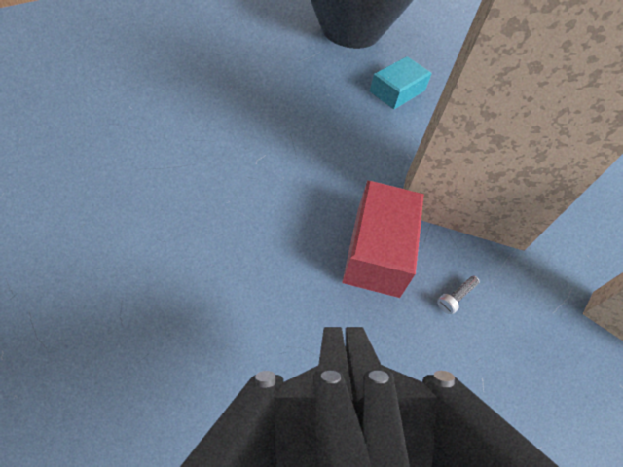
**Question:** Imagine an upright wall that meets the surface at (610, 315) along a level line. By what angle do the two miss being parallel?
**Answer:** 0°

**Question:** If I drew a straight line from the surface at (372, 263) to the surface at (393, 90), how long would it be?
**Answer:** 14 centimeters

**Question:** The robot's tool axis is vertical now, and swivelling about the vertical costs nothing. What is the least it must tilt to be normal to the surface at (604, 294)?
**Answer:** 90°

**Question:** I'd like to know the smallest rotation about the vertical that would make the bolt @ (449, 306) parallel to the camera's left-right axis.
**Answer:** 40°

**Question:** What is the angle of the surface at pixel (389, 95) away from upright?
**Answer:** 0°

